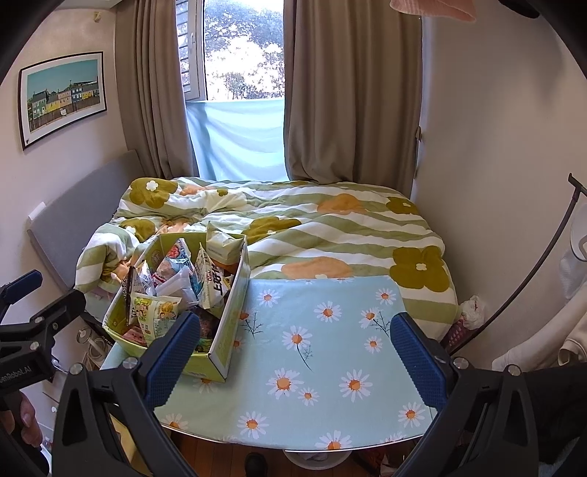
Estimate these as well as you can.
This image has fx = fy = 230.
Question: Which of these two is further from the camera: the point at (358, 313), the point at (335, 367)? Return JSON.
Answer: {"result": "point at (358, 313)"}

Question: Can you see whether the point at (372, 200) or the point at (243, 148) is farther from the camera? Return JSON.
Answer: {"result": "point at (243, 148)"}

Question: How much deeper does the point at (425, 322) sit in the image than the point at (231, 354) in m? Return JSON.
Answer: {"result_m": 0.258}

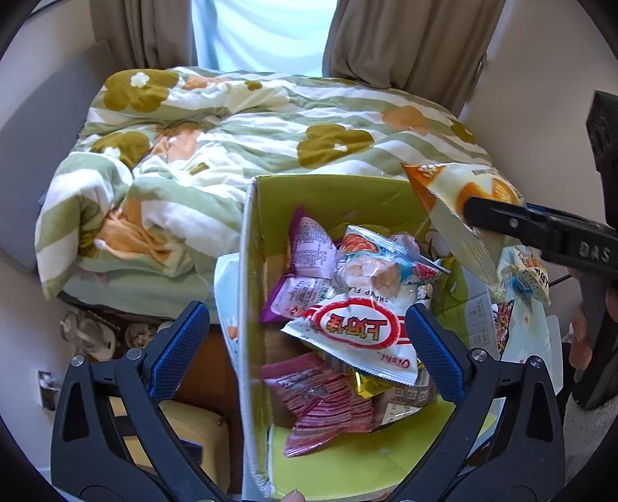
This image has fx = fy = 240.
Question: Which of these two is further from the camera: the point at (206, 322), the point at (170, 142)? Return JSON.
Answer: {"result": "point at (170, 142)"}

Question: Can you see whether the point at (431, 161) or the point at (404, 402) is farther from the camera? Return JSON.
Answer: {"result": "point at (431, 161)"}

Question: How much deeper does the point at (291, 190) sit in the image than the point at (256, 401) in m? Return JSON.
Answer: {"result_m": 0.094}

